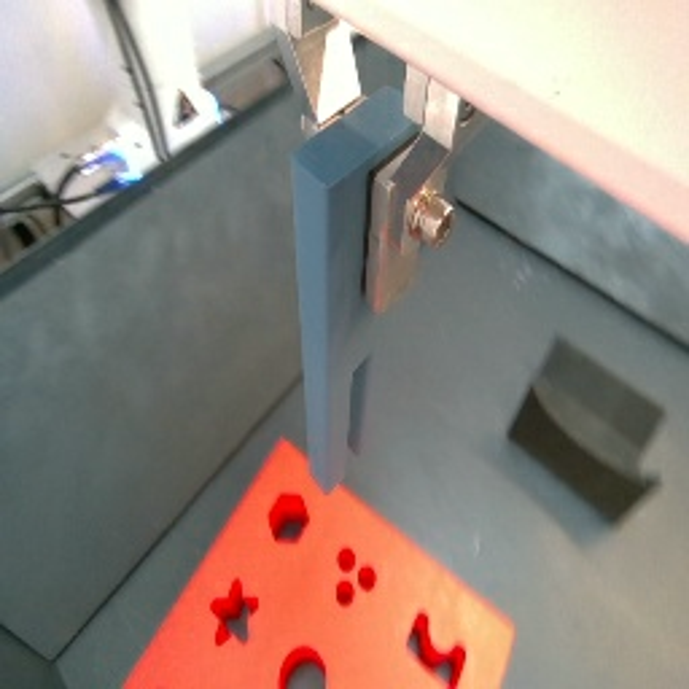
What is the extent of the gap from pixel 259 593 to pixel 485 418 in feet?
0.915

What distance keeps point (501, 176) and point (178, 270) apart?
1.511ft

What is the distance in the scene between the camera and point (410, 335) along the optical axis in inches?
20.79

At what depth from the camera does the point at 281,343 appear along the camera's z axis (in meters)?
0.479

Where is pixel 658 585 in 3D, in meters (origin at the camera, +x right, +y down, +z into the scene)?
(0.296, 0.165, 0.385)

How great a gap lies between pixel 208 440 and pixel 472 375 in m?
0.303

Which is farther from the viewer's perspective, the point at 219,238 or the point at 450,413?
the point at 450,413

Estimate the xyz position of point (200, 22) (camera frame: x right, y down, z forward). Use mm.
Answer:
(-295, -529, 907)

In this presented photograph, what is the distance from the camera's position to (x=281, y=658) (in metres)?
0.315

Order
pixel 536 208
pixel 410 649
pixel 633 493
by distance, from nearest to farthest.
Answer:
pixel 410 649, pixel 633 493, pixel 536 208

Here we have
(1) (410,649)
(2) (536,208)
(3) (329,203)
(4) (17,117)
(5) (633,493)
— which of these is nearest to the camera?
(3) (329,203)

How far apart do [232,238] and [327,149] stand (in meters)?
0.349

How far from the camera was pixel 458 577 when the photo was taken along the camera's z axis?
1.281 feet

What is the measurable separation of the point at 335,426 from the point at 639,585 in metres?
0.366

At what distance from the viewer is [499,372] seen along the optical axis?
499 millimetres

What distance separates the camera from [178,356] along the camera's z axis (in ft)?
1.362

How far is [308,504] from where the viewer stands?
372 millimetres

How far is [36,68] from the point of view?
71.7 centimetres

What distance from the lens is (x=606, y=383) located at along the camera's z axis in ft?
1.490

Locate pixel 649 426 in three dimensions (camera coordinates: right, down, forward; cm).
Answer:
(32.8, 6.2, 43.6)

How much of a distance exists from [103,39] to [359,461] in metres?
0.483

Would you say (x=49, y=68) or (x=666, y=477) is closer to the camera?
(x=666, y=477)

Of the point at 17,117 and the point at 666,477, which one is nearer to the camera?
the point at 666,477
